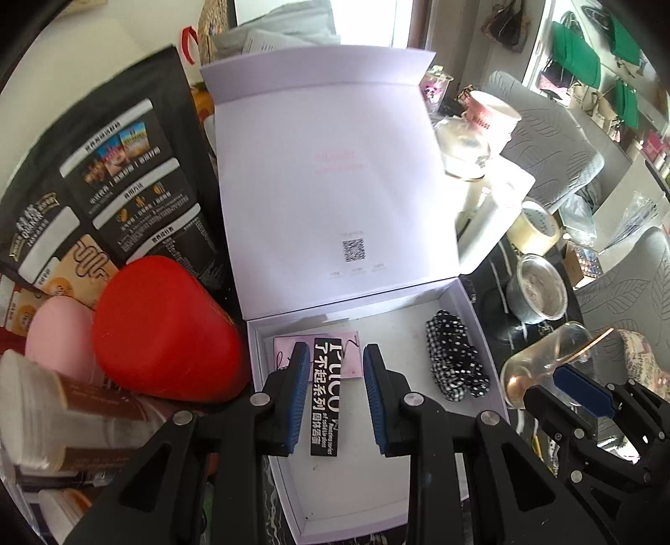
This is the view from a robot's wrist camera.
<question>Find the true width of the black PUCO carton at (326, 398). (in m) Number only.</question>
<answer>0.026</answer>
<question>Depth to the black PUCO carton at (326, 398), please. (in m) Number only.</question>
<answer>0.221</answer>
